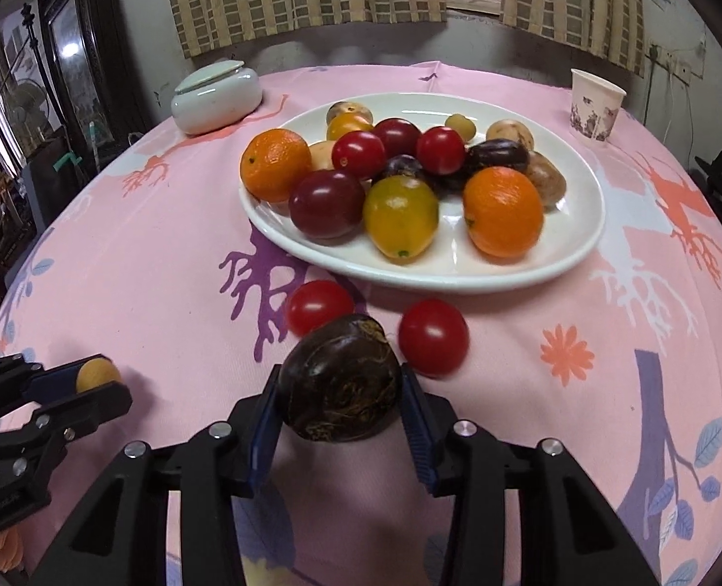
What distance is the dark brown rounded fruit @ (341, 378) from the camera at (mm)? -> around 98 mm
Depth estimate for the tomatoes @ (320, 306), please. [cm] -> around 12.6 cm
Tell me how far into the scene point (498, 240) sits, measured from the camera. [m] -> around 0.134 m
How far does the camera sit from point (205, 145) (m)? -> around 0.303 m
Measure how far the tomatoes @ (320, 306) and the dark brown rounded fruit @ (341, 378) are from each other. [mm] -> around 38 mm
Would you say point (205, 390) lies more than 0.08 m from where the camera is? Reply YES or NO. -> YES
